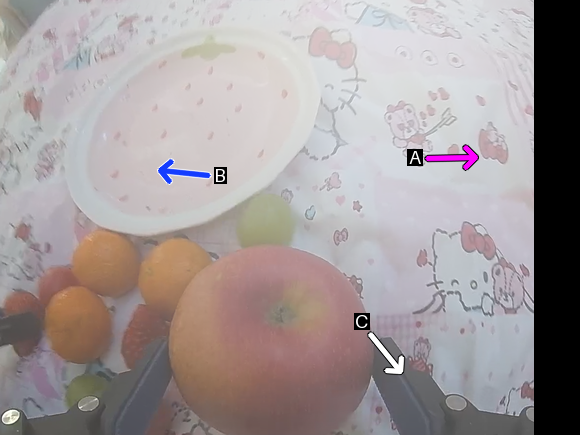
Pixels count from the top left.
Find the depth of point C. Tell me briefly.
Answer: Around 0.08 meters.
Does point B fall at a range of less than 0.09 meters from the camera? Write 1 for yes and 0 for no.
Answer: 0
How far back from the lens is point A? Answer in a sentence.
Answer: It's roughly 0.16 meters from the lens.
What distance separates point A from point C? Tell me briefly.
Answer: Roughly 0.16 meters.
